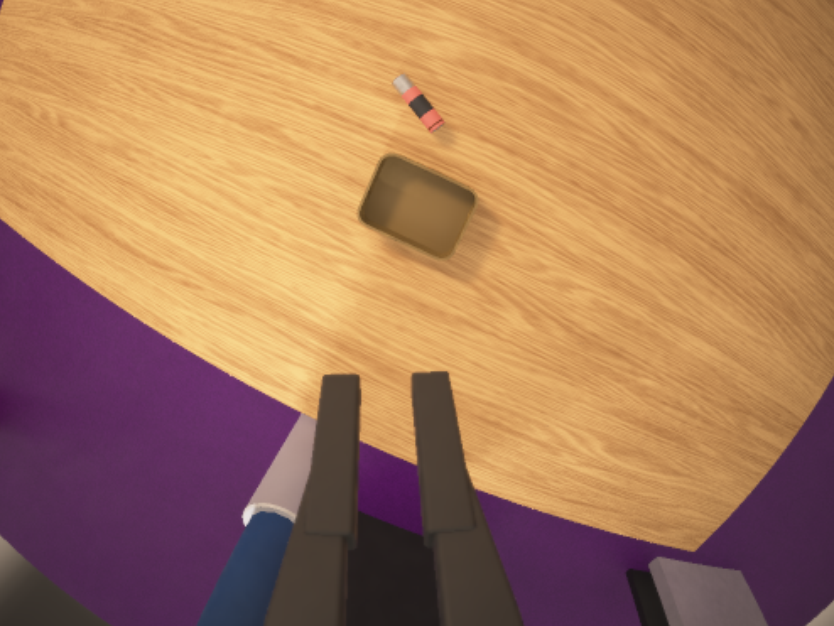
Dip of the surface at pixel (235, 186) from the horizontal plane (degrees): 0
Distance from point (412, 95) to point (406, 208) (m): 0.090
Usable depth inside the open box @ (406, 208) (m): 0.020
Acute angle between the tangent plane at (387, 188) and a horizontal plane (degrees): 1
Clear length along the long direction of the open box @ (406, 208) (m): 0.077
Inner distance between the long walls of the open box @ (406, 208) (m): 0.056
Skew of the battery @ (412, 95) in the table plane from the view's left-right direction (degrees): 53
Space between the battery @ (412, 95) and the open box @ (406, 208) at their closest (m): 0.025
